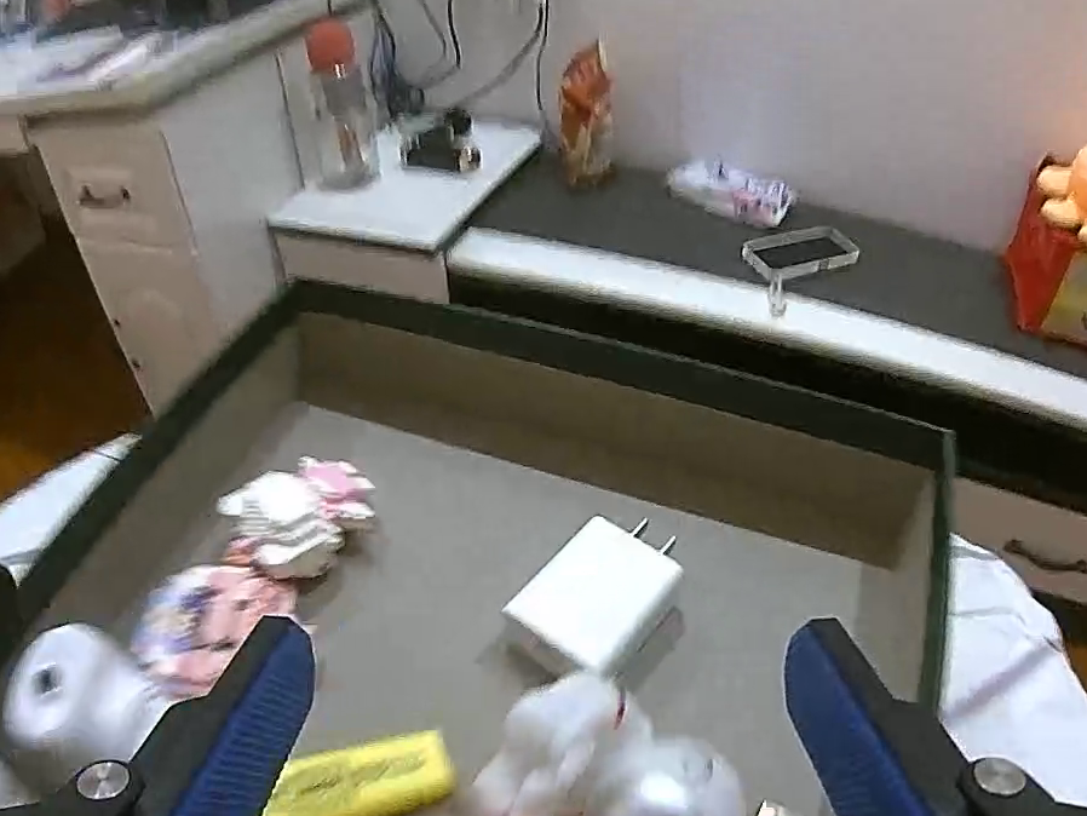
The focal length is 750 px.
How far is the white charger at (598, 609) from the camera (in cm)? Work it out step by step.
Physical size ≈ 4.2 cm
Opposite edges: (544, 564), (642, 646)
Apparent size = √((642 − 544)² + (646 − 564)²) = 128 px
Distance = focal length × physical size ÷ apparent size = 750 × 4.2 ÷ 128 = 24.6 cm
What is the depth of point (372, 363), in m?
0.322
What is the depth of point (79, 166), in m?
0.868
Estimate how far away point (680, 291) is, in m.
0.931
